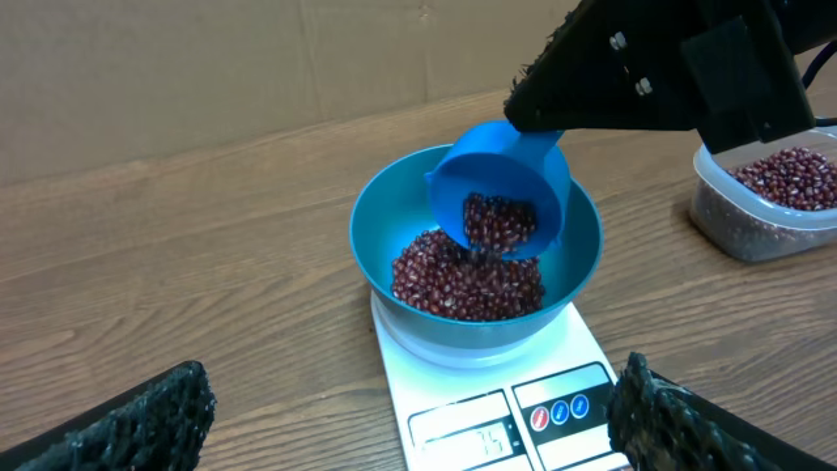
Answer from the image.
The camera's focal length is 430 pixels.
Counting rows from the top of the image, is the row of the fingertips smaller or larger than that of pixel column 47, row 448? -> smaller
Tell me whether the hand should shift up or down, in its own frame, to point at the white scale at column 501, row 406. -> down
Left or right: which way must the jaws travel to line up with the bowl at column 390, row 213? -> left
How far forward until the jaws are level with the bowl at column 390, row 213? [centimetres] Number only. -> 24.4
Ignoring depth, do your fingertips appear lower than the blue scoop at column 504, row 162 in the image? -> yes
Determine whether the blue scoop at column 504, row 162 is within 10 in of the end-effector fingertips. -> yes
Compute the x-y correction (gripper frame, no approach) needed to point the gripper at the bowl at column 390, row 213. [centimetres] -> left: 2.3 and down: 6.2
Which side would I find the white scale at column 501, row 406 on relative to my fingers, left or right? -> right
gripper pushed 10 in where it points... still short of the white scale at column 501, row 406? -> no
